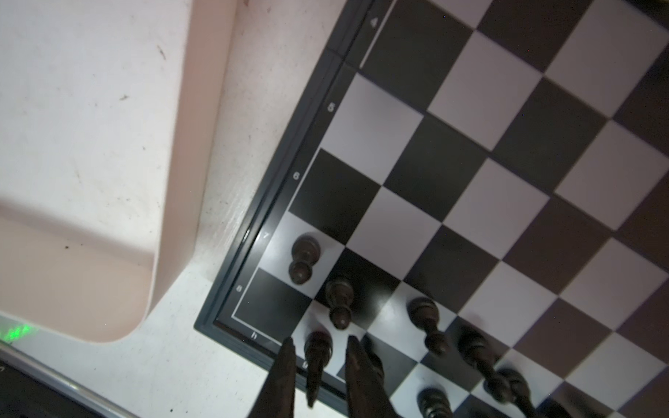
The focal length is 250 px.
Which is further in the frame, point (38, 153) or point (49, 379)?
point (49, 379)

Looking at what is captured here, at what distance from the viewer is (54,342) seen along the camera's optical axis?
0.462 ft

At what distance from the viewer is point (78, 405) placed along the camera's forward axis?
0.148m

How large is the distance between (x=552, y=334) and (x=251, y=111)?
157 mm

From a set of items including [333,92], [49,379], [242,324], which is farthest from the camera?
[49,379]

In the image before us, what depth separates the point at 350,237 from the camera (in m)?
0.101

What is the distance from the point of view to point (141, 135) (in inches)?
4.39

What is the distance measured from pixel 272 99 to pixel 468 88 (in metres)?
0.077

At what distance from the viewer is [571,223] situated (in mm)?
99

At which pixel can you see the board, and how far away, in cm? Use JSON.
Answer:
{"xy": [378, 120], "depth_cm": 9.2}

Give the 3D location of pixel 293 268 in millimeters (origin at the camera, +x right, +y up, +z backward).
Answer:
(-14, -19, -83)

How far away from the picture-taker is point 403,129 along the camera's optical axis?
0.304 ft

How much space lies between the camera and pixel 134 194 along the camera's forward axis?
0.385ft

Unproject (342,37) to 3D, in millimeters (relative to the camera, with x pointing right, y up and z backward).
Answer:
(2, 55, -86)

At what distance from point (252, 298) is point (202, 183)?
0.179 feet

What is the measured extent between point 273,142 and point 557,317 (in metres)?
0.139

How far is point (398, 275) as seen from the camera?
0.104 m

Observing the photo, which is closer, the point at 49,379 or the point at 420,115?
the point at 420,115
